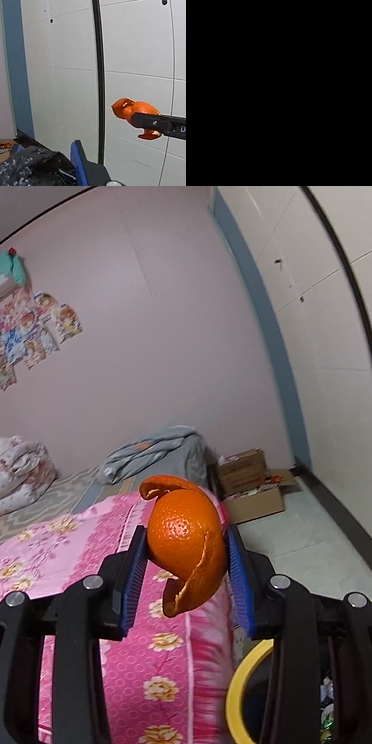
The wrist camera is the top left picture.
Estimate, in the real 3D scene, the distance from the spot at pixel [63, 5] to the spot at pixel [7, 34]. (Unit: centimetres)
81.8 cm
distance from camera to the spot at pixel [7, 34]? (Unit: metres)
1.661 m
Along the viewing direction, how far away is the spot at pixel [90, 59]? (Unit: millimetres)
1046 mm
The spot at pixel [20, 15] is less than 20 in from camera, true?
No
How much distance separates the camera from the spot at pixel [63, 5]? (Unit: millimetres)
1098 mm
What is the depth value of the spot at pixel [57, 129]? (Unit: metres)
1.399 m
